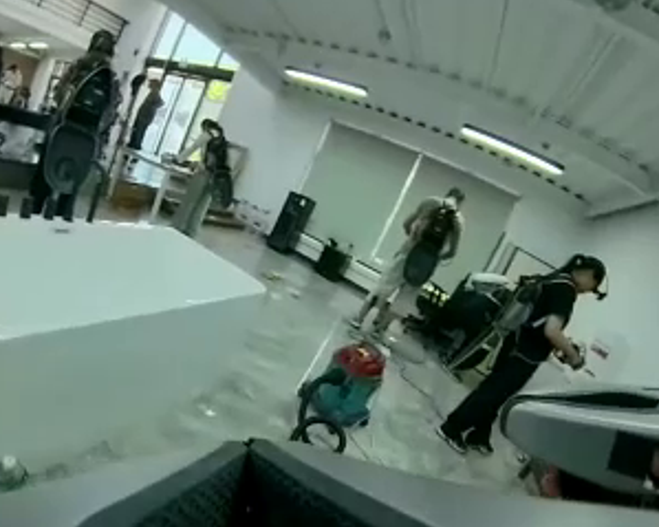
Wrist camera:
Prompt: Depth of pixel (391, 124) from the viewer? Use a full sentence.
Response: Pixel (391, 124) appears at a camera distance of 537.2 centimeters.

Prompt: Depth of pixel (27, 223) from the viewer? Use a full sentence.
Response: Pixel (27, 223) appears at a camera distance of 93.6 centimeters.

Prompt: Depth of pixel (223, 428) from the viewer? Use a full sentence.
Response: Pixel (223, 428) appears at a camera distance of 137.0 centimeters.

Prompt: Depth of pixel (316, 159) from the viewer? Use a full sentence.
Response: Pixel (316, 159) appears at a camera distance of 579.4 centimeters.

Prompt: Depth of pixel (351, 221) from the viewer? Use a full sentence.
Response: Pixel (351, 221) appears at a camera distance of 570.9 centimeters.

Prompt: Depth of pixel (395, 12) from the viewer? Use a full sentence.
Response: Pixel (395, 12) appears at a camera distance of 273.1 centimeters.

